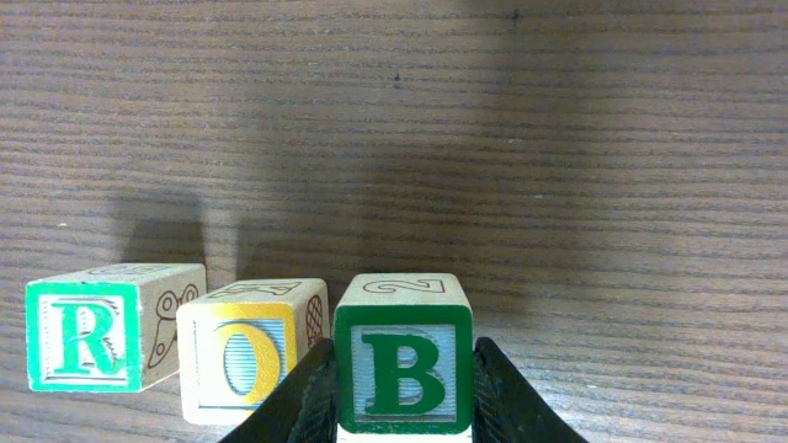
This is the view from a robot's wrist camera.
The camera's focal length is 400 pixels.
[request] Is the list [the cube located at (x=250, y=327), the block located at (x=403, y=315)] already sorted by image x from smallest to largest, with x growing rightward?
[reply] Yes.
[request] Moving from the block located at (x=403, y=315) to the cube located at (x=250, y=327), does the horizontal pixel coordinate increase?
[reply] No.
